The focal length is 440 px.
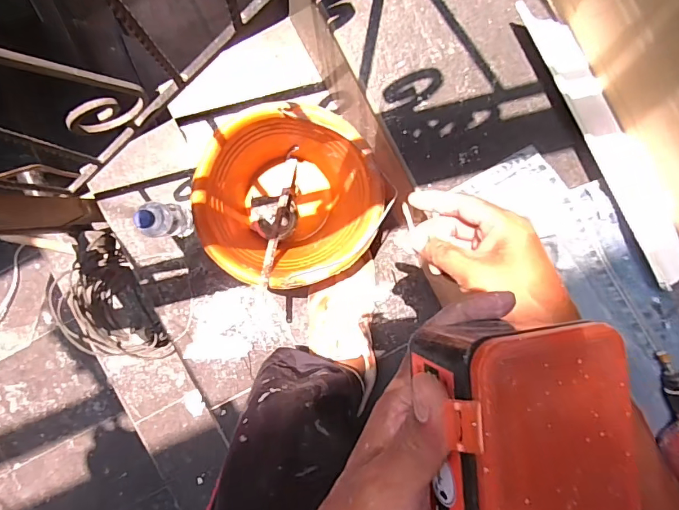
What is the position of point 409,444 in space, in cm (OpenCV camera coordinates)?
(2.9, 8.0, 19.9)

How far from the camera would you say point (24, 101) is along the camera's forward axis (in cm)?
166.6

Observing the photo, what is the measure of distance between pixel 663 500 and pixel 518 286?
0.497 feet

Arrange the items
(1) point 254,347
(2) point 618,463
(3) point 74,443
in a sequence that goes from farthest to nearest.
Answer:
1. (3) point 74,443
2. (1) point 254,347
3. (2) point 618,463

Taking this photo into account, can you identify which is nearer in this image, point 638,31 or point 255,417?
point 255,417

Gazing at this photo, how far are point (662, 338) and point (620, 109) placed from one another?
11.52 inches

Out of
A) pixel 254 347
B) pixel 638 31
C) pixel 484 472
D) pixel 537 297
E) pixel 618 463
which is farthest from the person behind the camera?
pixel 254 347

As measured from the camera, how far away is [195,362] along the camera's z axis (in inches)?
38.16

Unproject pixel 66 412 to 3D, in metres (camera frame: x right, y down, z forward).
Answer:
(-0.875, 0.501, 1.362)

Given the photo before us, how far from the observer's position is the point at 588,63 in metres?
0.564

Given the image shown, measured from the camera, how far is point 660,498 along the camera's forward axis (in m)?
0.311

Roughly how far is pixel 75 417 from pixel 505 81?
1.507 meters

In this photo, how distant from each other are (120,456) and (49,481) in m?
0.234

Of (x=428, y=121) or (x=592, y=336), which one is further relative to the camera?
(x=428, y=121)

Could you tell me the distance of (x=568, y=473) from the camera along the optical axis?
0.668 feet

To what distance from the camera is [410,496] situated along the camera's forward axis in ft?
0.665

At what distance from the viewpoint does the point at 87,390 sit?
135.4 cm

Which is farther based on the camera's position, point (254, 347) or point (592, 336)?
point (254, 347)

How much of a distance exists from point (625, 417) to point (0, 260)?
7.222ft

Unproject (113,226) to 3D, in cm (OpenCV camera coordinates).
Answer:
(-50.4, -6.4, 92.4)

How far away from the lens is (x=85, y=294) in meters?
1.092

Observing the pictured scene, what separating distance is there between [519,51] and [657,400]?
474mm

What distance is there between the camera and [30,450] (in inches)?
53.39
